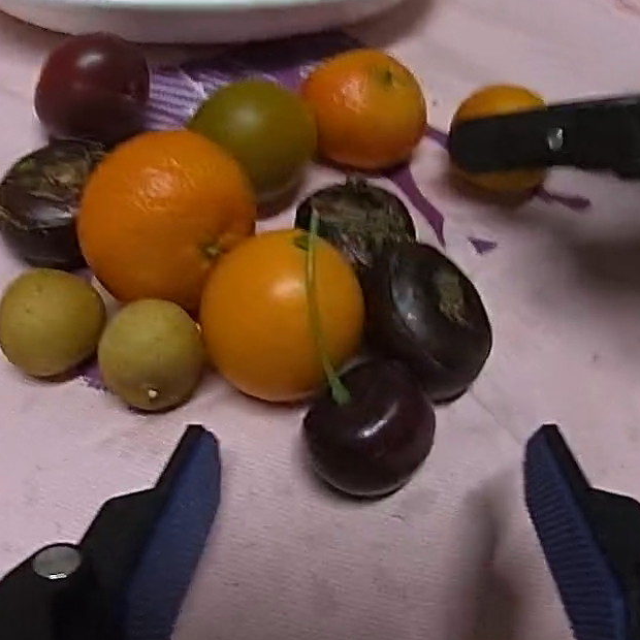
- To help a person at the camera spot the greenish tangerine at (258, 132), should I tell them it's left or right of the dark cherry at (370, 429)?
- Left
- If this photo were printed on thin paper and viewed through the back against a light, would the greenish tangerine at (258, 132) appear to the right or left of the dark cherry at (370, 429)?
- Right
